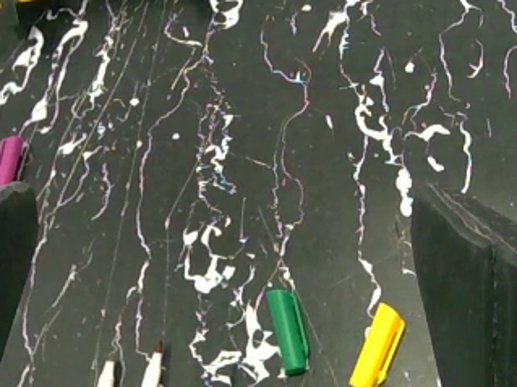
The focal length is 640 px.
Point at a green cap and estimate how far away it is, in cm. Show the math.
Position in the image: (286, 311)
Edges: (281, 290), (299, 373)
Apparent span = sqrt((299 - 281)**2 + (373 - 290)**2) = 85 px
True span ~ 4.2 cm
Depth = focal length * true span / apparent span = 640 * 4.2 / 85 = 31.6 cm
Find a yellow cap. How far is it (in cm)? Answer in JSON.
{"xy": [388, 327], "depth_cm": 30.5}
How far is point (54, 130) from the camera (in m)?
0.456
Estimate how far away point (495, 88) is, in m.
0.363
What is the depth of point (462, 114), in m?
0.361
